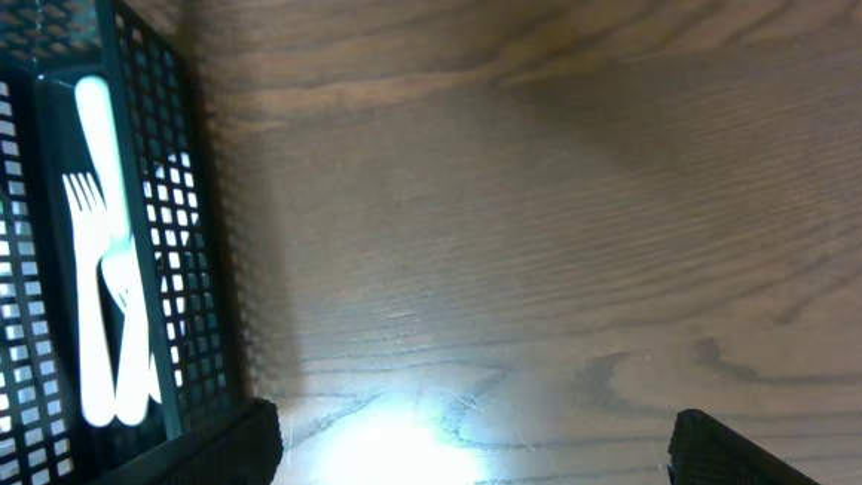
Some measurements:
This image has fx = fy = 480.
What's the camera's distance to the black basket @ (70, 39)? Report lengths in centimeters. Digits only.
28.6

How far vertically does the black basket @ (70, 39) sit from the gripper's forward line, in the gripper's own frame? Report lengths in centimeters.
7.6 up

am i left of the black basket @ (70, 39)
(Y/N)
N

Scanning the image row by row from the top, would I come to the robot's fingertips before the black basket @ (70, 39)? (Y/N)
N

